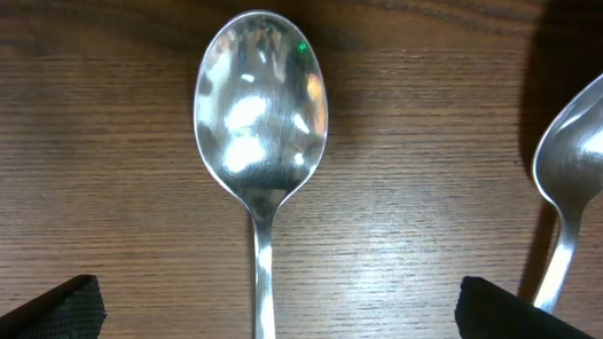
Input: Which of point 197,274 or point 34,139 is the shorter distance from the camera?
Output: point 34,139
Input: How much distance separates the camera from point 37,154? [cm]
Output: 11.8
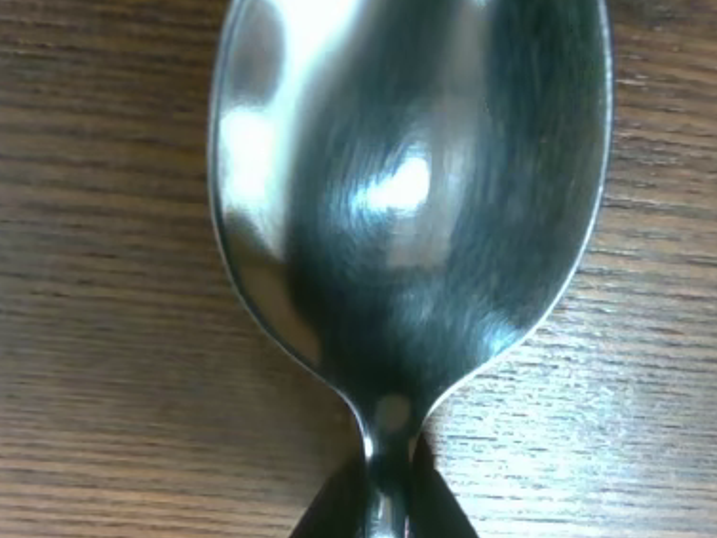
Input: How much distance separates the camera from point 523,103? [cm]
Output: 7.1
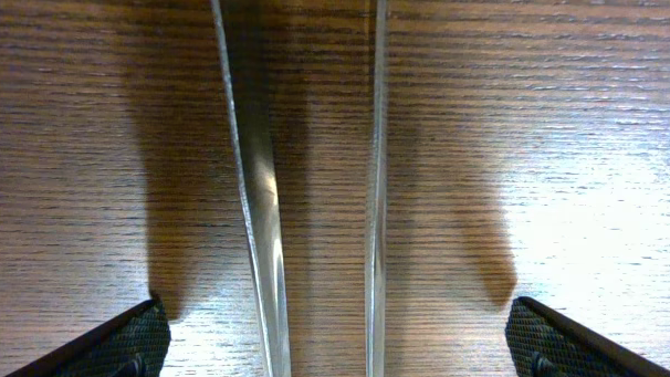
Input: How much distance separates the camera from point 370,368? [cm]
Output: 11.2
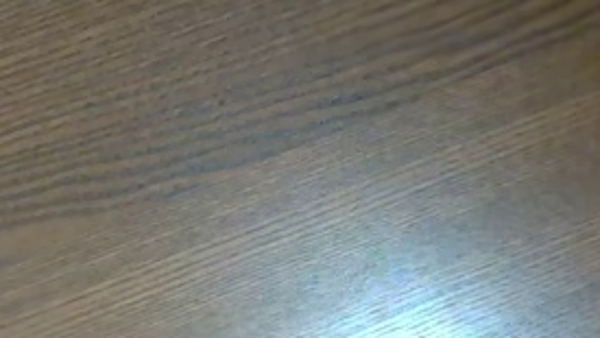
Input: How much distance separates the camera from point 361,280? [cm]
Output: 27.7
